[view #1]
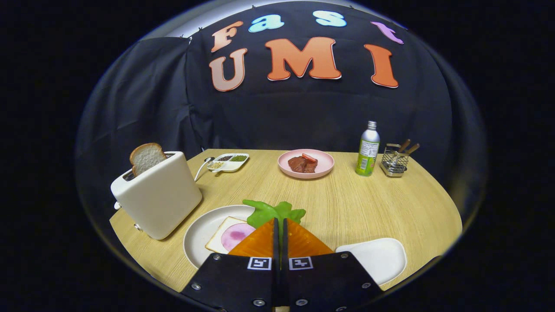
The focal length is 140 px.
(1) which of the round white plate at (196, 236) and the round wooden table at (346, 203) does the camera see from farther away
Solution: Looks like the round wooden table.
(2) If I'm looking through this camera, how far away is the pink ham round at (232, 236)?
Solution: Close to 21.3 centimeters.
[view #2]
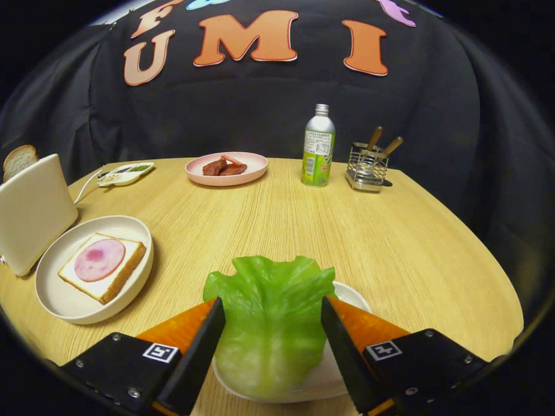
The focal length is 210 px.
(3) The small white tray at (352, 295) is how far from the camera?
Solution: Its depth is about 17.2 centimeters.
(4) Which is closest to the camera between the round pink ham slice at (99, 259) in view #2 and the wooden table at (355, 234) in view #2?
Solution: The round pink ham slice, it seems.
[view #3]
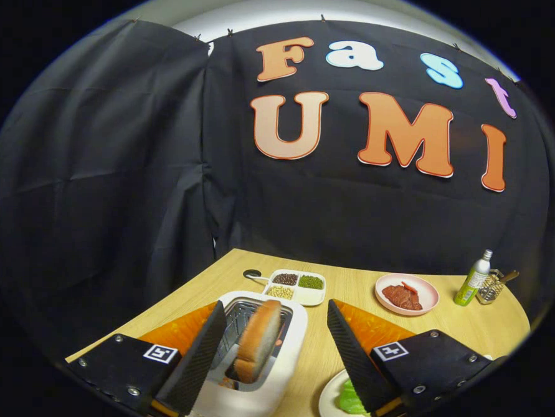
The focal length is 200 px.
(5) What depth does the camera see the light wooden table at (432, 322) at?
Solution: Its depth is about 32.7 centimeters.
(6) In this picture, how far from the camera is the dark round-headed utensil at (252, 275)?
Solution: Somewhere near 59.3 centimeters.
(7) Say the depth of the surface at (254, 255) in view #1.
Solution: Depth: 7.4 centimeters.
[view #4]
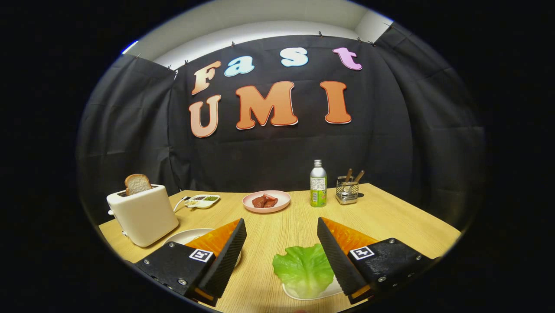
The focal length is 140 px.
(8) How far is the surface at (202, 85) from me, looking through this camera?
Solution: It's about 85.6 centimeters away.
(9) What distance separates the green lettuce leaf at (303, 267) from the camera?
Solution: Looks like 21.0 centimeters.
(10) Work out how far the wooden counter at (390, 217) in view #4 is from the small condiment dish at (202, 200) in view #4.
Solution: Roughly 77.8 centimeters in a straight line.
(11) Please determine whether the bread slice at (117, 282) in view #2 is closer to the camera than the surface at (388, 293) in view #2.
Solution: yes
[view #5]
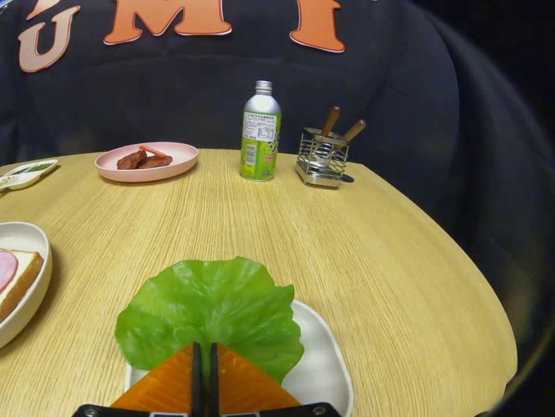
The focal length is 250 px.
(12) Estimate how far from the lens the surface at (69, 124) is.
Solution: Estimated at 59.7 centimeters.
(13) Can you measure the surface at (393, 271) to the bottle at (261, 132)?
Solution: Somewhere around 30.6 centimeters.
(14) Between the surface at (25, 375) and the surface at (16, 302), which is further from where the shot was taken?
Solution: The surface at (16, 302).
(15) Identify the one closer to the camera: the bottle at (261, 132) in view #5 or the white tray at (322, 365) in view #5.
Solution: It's the white tray.
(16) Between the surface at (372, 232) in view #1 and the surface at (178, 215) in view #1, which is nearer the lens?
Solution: The surface at (372, 232) in view #1, by the look of it.
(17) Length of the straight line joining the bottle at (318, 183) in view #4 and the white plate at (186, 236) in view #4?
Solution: Estimated: 47.4 centimeters.
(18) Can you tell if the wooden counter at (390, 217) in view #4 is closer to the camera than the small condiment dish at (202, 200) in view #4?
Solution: yes
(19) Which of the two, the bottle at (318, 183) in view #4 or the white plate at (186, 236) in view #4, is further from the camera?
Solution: The bottle is more distant.
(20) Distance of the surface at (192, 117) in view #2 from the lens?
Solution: The camera is 69.4 centimeters from the surface at (192, 117) in view #2.
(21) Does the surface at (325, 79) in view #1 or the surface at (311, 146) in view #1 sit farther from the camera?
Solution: It's the surface at (311, 146) in view #1.
